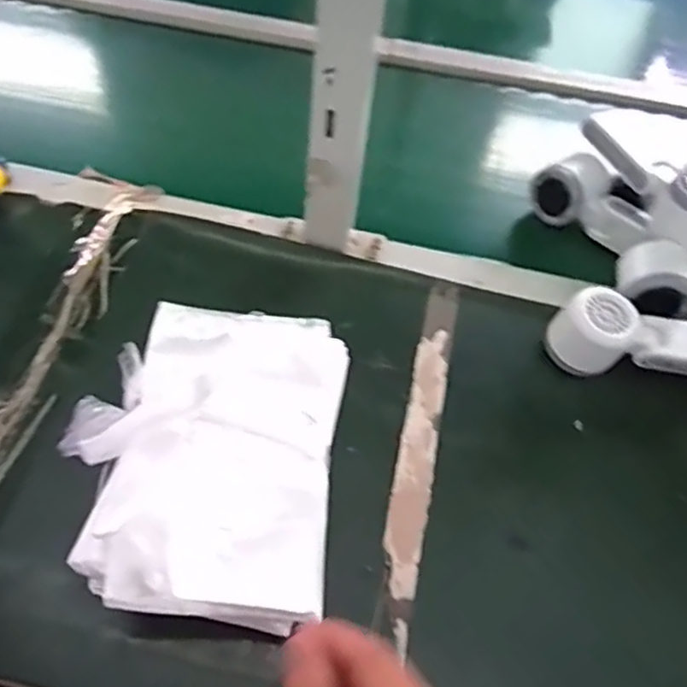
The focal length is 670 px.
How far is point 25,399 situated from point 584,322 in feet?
1.469

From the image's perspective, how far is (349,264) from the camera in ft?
2.004

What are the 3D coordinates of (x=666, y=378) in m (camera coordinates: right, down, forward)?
(0.263, 0.030, 0.562)

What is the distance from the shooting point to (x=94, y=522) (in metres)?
0.408

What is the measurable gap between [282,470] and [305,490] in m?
0.021

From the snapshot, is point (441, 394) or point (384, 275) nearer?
point (441, 394)

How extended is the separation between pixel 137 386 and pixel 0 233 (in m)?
0.265

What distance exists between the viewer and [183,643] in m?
0.421

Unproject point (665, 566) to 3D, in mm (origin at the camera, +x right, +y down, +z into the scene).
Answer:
(254, 178, 537)

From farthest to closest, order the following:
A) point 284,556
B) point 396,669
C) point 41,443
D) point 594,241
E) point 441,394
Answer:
point 594,241, point 441,394, point 41,443, point 284,556, point 396,669

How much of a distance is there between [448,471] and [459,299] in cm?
16.5

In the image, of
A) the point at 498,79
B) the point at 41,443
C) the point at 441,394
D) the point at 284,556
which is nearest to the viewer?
the point at 284,556

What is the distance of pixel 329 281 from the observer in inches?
23.51

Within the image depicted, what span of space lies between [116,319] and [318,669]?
346mm

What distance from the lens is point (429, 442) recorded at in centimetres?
52.4

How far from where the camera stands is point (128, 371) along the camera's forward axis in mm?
456

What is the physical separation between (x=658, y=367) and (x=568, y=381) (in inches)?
2.77

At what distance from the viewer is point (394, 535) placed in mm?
478

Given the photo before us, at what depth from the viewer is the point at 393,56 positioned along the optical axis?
0.829m

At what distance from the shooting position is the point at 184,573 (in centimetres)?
39.5

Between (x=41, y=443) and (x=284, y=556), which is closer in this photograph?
(x=284, y=556)

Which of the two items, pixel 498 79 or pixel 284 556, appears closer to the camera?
pixel 284 556

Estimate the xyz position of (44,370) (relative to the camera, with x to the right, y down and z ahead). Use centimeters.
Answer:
(-24.2, 2.2, 52.3)
